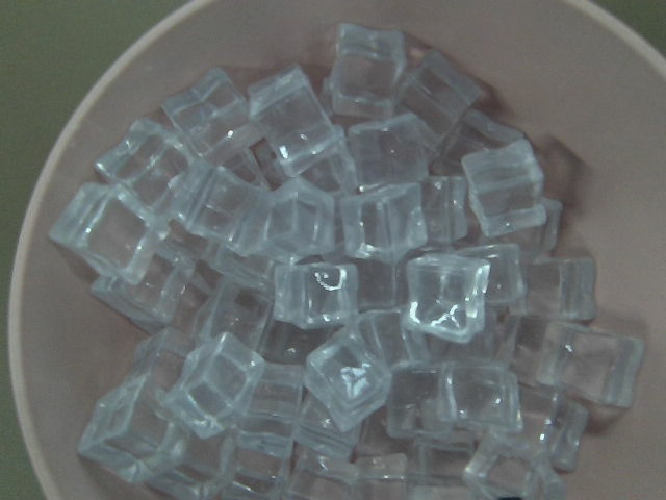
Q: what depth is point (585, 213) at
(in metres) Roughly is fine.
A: 0.18
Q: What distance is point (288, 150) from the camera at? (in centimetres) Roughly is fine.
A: 16
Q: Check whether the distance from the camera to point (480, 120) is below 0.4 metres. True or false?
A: true
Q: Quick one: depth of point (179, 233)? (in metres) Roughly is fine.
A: 0.17
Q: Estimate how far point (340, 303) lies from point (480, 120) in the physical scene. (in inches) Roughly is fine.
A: 3
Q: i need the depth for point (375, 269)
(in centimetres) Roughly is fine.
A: 17
